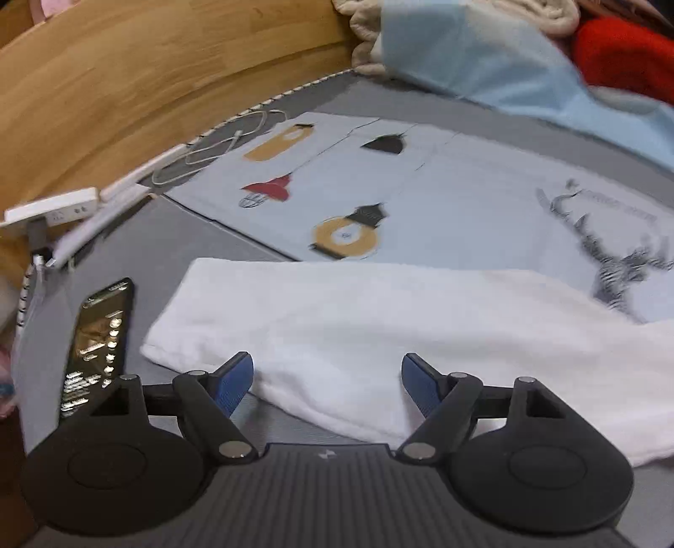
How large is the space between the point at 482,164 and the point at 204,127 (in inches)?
21.40

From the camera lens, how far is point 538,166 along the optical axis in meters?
0.304

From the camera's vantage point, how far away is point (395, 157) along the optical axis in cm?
35.8

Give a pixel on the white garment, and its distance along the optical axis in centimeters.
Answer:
(379, 337), 19.9 centimeters

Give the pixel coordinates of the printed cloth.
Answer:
(379, 189)

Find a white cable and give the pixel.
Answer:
(210,147)

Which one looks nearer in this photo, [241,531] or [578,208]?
[241,531]

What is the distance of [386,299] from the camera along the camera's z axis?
0.713 feet

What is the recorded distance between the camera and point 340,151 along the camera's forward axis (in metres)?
0.392

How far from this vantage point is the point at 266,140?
1.563ft

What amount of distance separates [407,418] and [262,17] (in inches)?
31.23

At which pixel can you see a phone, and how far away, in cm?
(99, 341), 23.1 cm

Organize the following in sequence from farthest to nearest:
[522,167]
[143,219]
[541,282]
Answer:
1. [143,219]
2. [522,167]
3. [541,282]

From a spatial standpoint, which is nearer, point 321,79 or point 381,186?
point 381,186

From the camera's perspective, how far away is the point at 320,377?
0.183 meters

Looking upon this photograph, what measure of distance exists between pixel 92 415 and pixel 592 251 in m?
0.339

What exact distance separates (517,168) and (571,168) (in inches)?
3.57

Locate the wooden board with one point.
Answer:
(126,84)

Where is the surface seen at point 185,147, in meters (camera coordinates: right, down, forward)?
(-0.275, -0.258, 0.517)

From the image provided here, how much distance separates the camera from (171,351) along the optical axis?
21.4cm

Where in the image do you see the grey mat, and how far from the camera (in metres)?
[189, 236], 0.327 metres

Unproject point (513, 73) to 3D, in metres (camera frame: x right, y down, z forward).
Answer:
(0.352, -0.397, 0.418)

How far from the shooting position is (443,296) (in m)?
0.210
